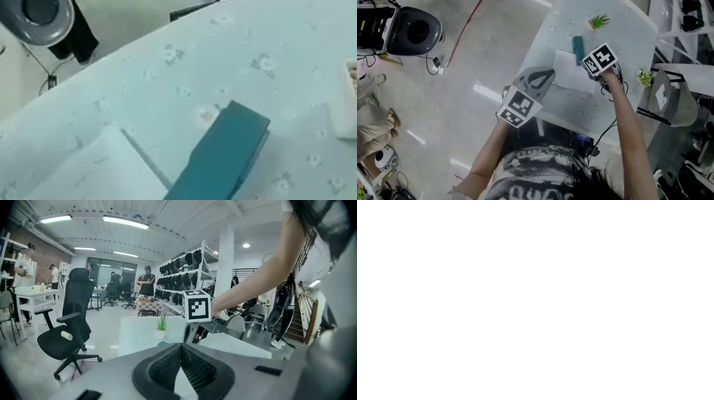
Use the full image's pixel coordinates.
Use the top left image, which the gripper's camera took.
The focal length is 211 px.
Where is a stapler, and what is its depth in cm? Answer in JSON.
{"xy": [209, 168], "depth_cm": 11.5}
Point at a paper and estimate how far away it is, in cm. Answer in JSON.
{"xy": [77, 194], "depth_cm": 17.7}
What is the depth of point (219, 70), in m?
0.193
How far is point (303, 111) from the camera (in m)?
0.158
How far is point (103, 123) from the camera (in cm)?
20.0
